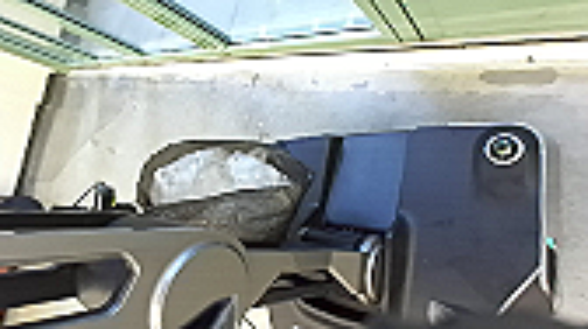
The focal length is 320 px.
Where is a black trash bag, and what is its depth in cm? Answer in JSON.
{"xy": [250, 211], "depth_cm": 55.2}
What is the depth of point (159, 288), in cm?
24.6
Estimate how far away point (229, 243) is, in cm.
29.8
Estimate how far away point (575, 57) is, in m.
0.687
